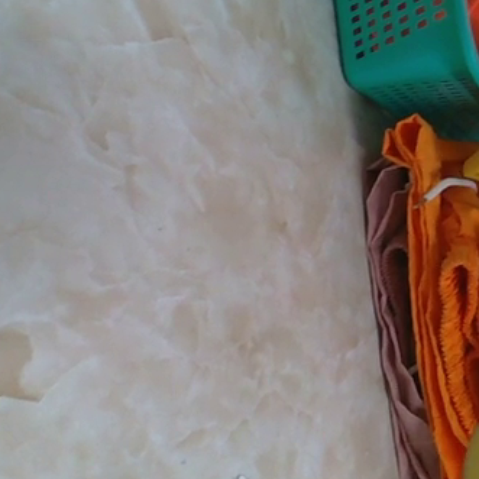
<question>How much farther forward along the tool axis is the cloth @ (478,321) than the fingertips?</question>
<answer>288 mm</answer>
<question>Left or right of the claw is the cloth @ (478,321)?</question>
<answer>right</answer>
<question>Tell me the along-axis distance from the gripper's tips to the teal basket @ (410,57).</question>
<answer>370 mm</answer>
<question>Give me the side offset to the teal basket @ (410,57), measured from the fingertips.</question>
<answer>right 170 mm</answer>
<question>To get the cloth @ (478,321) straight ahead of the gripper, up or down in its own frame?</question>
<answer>down</answer>
